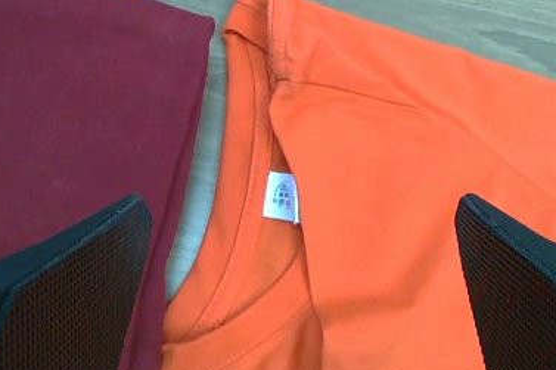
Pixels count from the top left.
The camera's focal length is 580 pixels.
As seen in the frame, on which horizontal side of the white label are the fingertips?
right
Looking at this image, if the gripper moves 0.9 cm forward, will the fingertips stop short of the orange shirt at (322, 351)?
yes
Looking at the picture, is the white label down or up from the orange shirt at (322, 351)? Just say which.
up
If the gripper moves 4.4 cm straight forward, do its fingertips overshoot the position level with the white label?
no
